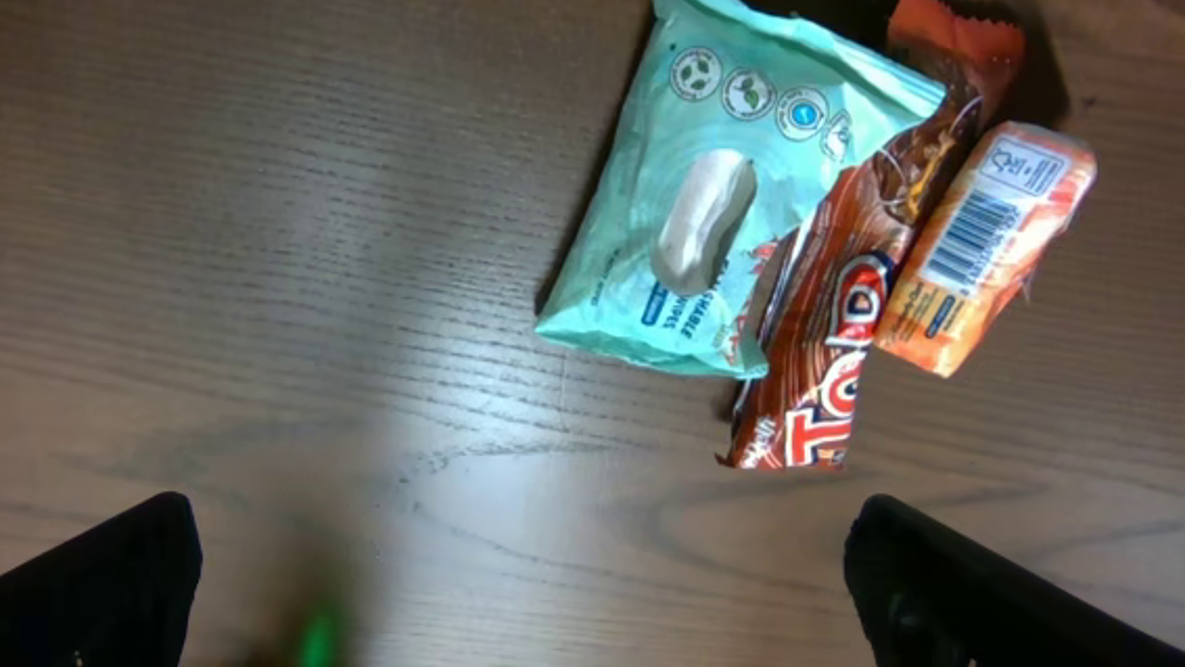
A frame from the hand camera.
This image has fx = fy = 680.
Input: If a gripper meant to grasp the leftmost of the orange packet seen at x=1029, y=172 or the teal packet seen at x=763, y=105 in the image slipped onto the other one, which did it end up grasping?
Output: the orange packet
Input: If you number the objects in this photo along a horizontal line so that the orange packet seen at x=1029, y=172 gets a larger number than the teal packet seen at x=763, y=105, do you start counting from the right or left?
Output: left
